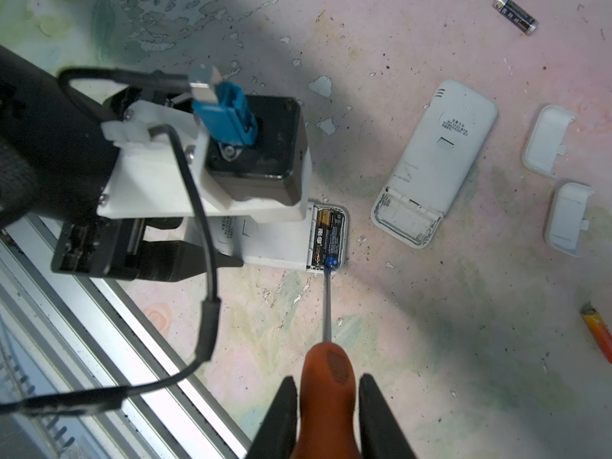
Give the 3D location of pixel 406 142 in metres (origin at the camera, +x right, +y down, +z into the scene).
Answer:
(0.091, -0.073, 0.228)

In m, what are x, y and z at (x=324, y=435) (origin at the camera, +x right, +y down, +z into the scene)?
(0.005, 0.051, 0.066)

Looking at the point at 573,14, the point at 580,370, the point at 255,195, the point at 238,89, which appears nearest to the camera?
the point at 238,89

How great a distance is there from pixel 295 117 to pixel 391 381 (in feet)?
0.690

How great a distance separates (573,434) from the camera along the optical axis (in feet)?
0.627

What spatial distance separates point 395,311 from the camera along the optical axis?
0.705 ft

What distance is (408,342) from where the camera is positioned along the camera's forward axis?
0.211m

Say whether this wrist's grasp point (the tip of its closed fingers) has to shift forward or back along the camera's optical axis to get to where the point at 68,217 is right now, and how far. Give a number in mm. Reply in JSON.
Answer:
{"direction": "forward", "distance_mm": 29}

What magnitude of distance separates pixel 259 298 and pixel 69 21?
30.8cm

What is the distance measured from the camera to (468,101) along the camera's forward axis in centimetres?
21.1

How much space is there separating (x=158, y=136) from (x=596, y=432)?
361 millimetres

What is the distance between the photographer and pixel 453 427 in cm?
20.1

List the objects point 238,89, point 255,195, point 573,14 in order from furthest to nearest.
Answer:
point 573,14, point 255,195, point 238,89

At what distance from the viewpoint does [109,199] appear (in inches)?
4.62

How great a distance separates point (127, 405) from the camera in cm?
23.1

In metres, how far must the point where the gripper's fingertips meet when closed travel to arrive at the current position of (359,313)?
0.133

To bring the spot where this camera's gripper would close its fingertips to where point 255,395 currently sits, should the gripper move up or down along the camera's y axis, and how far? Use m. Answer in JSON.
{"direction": "down", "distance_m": 0.079}

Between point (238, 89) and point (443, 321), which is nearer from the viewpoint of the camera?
point (238, 89)

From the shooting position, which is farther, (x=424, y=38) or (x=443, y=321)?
(x=424, y=38)

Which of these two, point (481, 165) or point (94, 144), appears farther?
point (481, 165)

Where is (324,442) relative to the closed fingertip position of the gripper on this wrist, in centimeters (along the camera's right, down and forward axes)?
(-0.1, -0.2, -2.7)

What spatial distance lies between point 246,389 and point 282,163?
204 mm

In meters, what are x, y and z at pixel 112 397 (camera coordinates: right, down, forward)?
(-0.060, 0.049, 0.083)

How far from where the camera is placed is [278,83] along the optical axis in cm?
24.6

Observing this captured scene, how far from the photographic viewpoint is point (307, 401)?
0.076 m

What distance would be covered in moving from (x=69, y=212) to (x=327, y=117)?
19.2 centimetres

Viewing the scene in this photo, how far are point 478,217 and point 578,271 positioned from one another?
9.4cm
